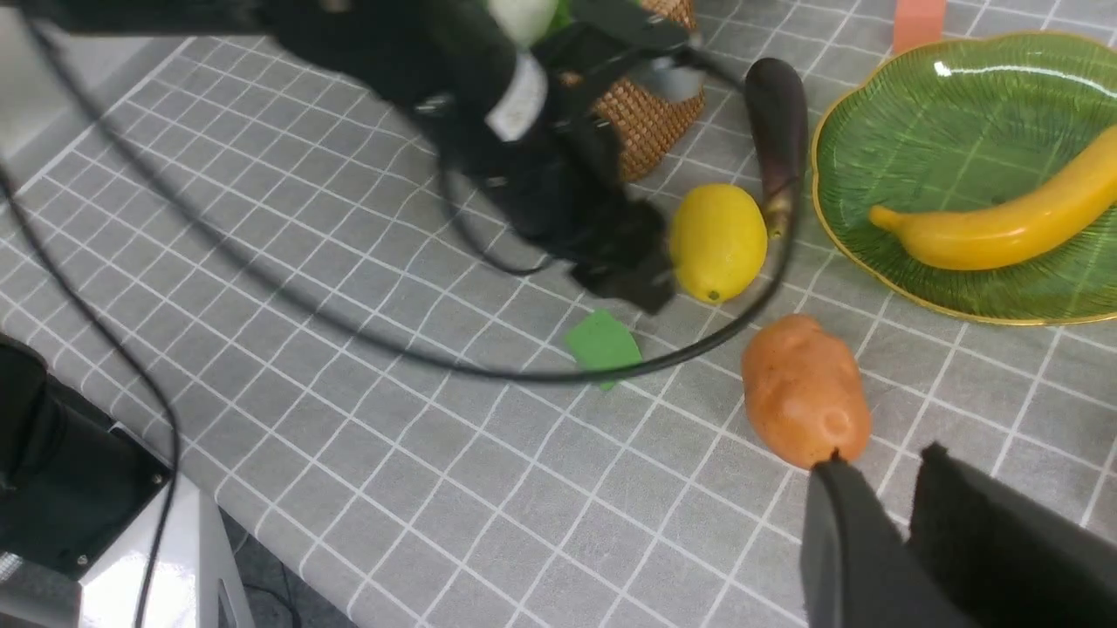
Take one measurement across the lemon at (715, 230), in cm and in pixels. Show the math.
Real span ≈ 7.8 cm
Endpoints: (705, 186), (731, 297)
Apparent span = √((731 − 705)² + (297 − 186)²) = 114 px
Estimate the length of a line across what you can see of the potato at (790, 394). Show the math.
Real span ≈ 6.6 cm
Endpoints: (745, 407), (859, 377)
Apparent span = √((859 − 745)² + (407 − 377)²) = 118 px
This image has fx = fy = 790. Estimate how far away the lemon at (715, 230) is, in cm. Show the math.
Depth = focal length × real span ÷ apparent span = 790 × 7.8 ÷ 114 = 54.1 cm
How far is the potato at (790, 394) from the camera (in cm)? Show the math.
Depth = focal length × real span ÷ apparent span = 790 × 6.6 ÷ 118 = 44.2 cm
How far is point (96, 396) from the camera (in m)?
0.65
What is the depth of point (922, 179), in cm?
57.6
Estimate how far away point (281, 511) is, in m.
0.55
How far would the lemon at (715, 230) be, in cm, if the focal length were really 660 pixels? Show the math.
Depth = focal length × real span ÷ apparent span = 660 × 7.8 ÷ 114 = 45.2 cm
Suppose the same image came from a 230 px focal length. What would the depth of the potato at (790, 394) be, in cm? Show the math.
Depth = focal length × real span ÷ apparent span = 230 × 6.6 ÷ 118 = 12.9 cm
